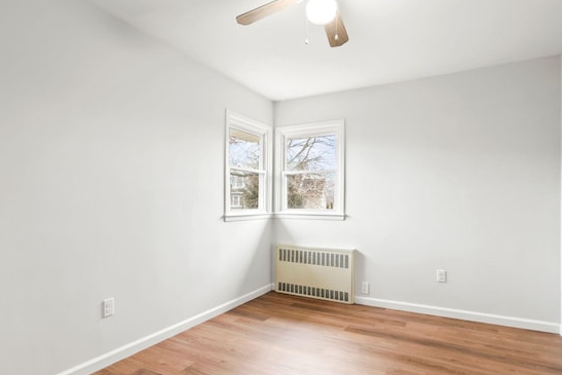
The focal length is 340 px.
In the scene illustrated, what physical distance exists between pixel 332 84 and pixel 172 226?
7.48 ft

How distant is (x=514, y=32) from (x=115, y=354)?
3.82m

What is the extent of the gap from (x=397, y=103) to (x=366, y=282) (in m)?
2.01

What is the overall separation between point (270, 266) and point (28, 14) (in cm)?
336

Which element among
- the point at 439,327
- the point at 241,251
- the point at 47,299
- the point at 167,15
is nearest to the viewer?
the point at 47,299

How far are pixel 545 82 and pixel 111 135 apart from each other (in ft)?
12.1

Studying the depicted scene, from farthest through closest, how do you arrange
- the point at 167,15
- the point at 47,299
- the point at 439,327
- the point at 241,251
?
the point at 241,251 → the point at 439,327 → the point at 167,15 → the point at 47,299

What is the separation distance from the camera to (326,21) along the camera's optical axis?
5.90 ft

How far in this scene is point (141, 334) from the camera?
8.67ft

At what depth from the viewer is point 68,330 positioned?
217cm

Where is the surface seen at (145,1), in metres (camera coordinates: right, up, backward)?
(-0.90, 1.24, -2.28)

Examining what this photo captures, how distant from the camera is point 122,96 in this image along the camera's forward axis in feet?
8.29

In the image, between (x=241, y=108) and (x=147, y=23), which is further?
(x=241, y=108)

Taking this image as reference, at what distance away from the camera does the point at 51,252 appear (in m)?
2.09

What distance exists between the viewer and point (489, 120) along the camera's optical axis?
320cm

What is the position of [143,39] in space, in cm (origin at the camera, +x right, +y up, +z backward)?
(-108, 116, -268)

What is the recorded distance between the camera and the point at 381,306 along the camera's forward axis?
365 centimetres

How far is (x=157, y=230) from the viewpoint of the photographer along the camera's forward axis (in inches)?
110

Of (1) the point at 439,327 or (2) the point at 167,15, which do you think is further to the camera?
(1) the point at 439,327

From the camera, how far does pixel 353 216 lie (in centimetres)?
386

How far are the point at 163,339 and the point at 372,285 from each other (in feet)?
7.19

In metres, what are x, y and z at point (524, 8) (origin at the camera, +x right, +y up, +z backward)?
(1.65, 1.21, -2.24)

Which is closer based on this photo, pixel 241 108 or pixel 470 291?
pixel 470 291
